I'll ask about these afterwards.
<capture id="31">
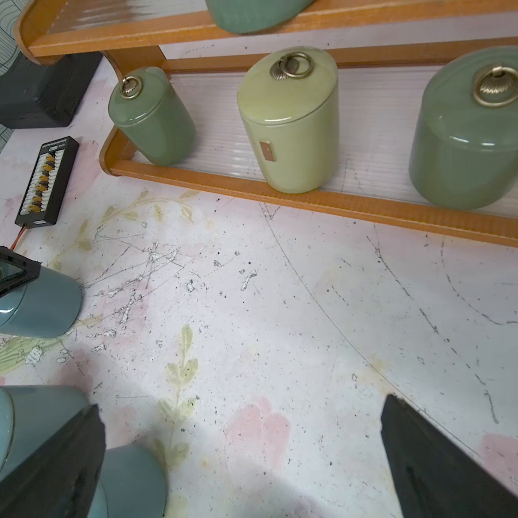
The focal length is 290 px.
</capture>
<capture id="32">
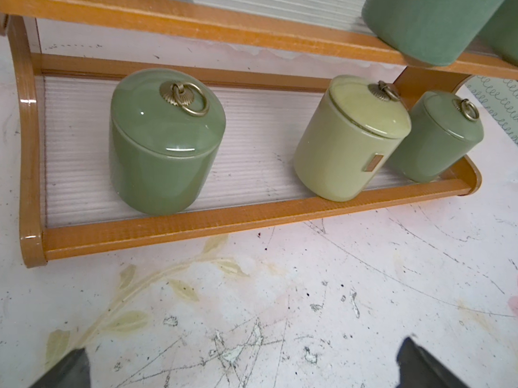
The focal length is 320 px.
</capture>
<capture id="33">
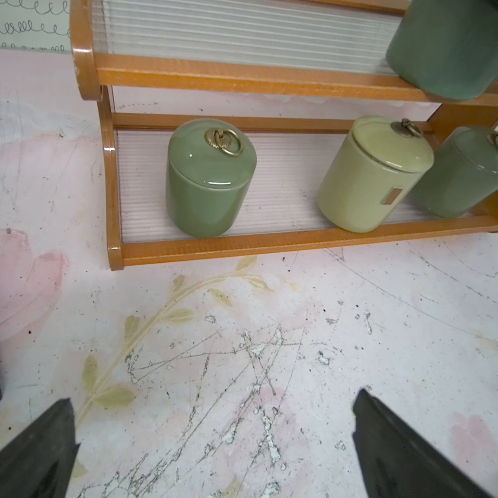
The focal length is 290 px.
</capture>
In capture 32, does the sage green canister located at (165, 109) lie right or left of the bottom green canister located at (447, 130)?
left
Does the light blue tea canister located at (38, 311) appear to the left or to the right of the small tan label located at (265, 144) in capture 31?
left
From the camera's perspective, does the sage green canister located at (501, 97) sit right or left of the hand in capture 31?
right
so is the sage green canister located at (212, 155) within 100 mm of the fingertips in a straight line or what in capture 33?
nope
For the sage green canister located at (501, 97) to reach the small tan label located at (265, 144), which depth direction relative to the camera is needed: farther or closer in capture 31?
farther
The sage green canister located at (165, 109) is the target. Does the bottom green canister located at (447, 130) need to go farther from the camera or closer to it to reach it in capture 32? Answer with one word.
closer
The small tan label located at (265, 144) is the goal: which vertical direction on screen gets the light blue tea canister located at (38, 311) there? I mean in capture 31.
up
